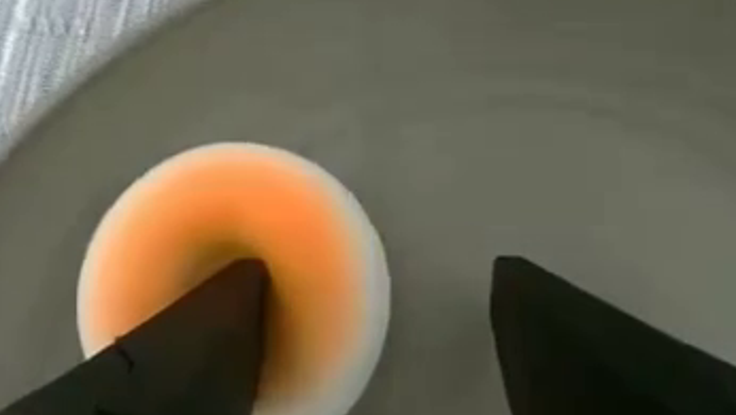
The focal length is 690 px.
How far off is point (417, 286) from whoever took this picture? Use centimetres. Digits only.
11.7
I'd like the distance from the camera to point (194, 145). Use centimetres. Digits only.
12.0
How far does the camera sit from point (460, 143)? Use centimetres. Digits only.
12.1
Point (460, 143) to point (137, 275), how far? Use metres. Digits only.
0.058
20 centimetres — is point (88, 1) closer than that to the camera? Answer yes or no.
Yes
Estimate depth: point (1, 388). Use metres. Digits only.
0.110
